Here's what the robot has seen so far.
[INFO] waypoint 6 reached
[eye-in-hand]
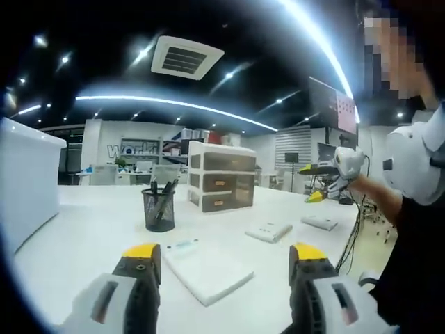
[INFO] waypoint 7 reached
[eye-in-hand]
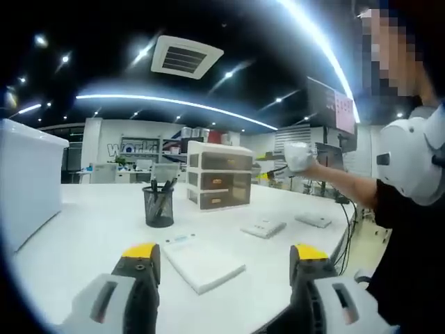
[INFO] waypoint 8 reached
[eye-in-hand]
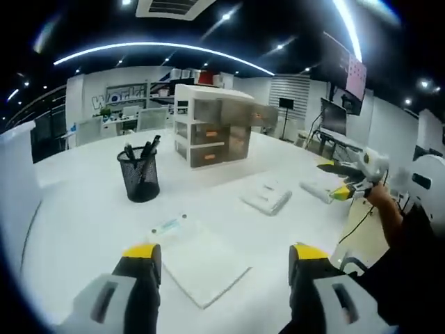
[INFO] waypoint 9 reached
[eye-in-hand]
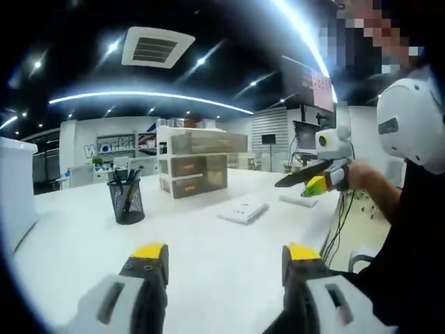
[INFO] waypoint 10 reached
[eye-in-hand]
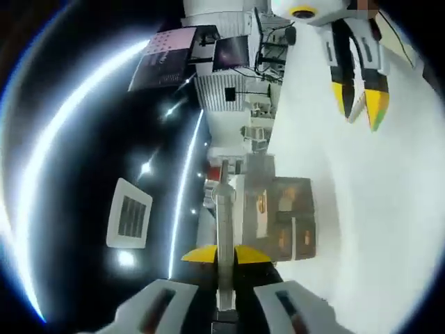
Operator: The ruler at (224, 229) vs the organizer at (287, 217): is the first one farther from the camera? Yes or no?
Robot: no
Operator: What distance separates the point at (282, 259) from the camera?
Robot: 11.5 in
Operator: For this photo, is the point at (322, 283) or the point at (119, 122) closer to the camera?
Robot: the point at (322, 283)
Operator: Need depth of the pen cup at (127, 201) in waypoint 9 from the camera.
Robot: 10.8 in
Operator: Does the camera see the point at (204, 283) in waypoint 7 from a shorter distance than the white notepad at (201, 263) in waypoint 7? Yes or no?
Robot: yes
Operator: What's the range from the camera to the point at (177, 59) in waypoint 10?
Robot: 23.5 in
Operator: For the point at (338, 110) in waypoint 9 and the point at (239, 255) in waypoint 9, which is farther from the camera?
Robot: the point at (338, 110) in waypoint 9
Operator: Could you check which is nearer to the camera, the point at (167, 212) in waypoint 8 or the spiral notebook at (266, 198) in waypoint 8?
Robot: the point at (167, 212) in waypoint 8
